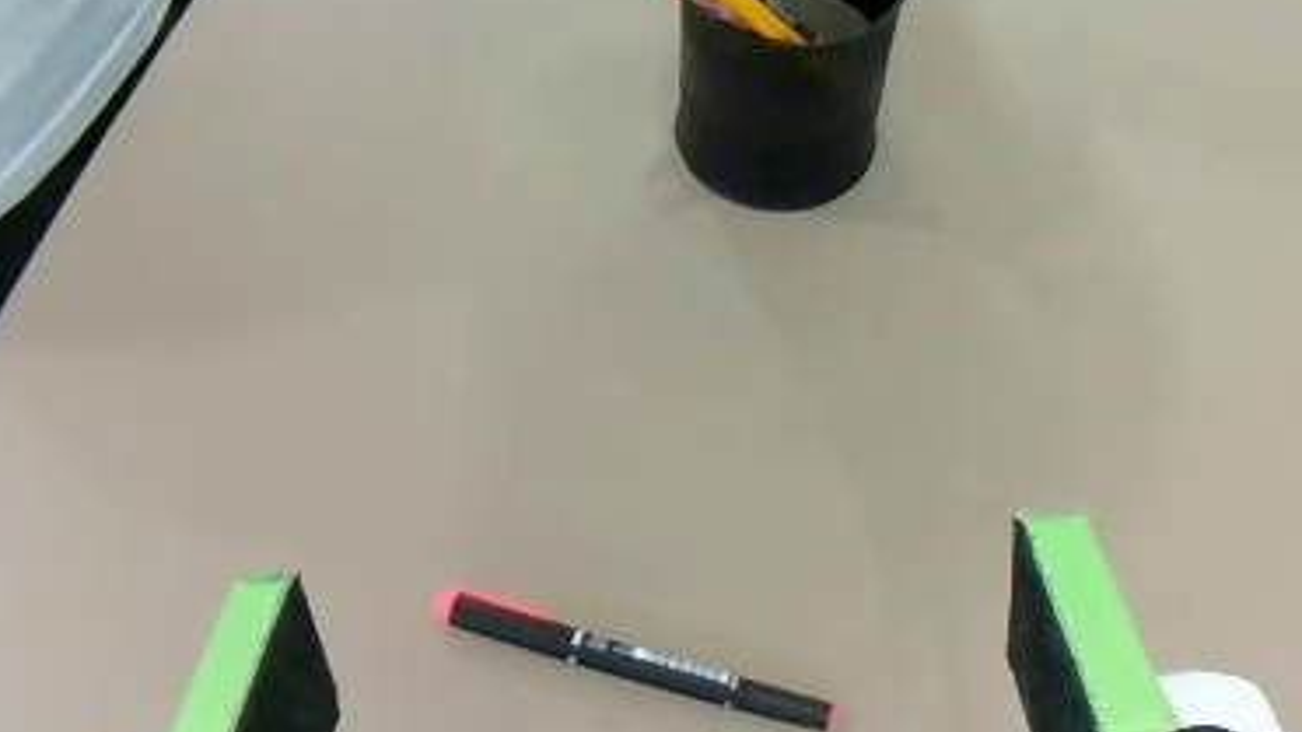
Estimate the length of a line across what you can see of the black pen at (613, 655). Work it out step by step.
True span ≈ 13.6 cm
Edge pixels: (443, 602), (840, 726)
Apparent span = √((840 - 443)² + (726 - 602)²) = 416 px
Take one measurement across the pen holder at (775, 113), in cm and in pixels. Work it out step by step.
True span ≈ 7.3 cm
Edge pixels: (680, 43), (890, 43)
Apparent span = 890 - 680 = 210 px
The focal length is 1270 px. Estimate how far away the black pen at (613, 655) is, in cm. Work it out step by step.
Depth = focal length · true span / apparent span = 1270 · 13.6 / 416 = 41.5 cm
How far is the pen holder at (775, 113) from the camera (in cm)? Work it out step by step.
Depth = focal length · true span / apparent span = 1270 · 7.3 / 210 = 44.1 cm
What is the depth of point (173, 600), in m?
0.415
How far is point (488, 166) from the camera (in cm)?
51.2
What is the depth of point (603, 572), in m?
0.421
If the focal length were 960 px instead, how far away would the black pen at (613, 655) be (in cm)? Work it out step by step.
Depth = focal length · true span / apparent span = 960 · 13.6 / 416 = 31.4 cm
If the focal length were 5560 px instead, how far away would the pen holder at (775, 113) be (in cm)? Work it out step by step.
Depth = focal length · true span / apparent span = 5560 · 7.3 / 210 = 193.3 cm
